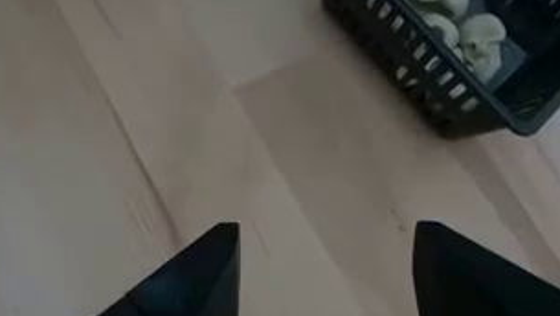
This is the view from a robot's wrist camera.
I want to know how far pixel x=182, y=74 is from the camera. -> 24.0 cm
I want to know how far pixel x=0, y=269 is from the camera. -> 19.8 cm
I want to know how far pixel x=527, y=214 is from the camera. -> 26.2 cm
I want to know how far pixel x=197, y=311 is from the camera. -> 7.1 cm
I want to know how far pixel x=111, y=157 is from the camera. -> 22.1 cm
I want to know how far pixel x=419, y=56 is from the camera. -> 23.5 cm
